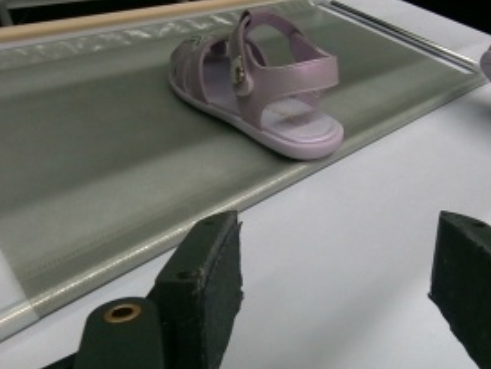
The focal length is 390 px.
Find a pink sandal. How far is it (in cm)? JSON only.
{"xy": [259, 96], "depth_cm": 24.2}
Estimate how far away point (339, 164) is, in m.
0.277
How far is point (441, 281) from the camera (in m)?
0.106
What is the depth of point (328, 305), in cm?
19.5
